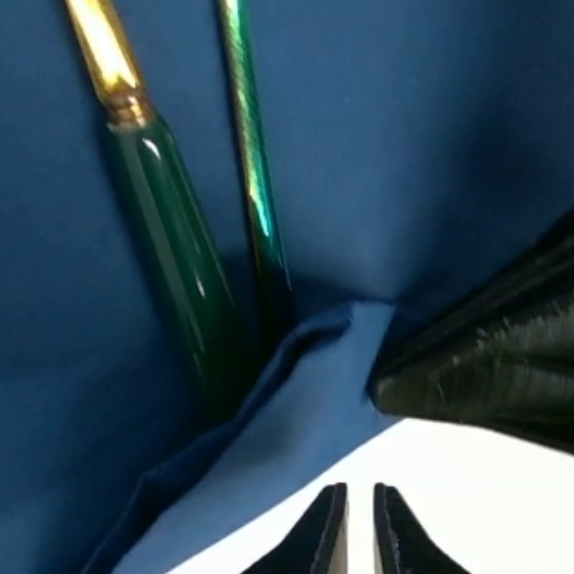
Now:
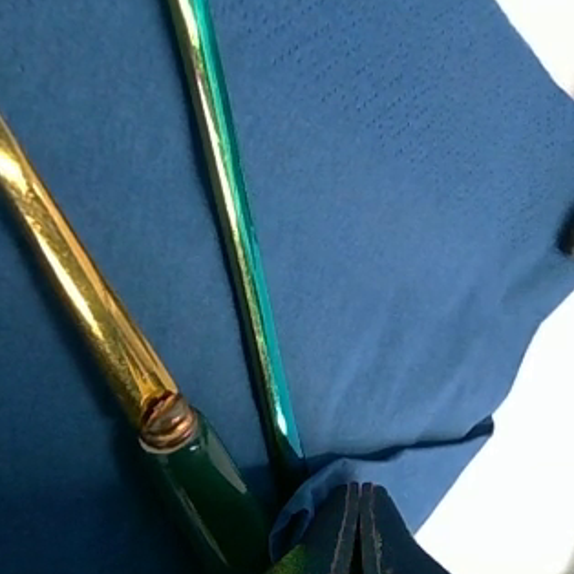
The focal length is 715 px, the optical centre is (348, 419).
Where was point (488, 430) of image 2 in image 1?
hidden
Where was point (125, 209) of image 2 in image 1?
out of view
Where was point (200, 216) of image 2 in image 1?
out of view
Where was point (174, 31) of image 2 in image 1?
out of view
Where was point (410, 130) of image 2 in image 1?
out of view
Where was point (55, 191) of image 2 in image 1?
out of view
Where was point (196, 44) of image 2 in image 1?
out of view
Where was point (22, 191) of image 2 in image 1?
out of view
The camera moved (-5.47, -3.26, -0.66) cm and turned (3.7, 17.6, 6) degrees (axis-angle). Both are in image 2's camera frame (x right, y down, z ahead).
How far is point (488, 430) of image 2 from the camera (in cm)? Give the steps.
Same point in image 1: hidden, so can't triangulate
Estimated depth ≈ 20.9 cm
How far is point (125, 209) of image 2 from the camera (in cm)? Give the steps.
Same point in image 1: out of view, so can't triangulate
Estimated depth ≈ 8.8 cm
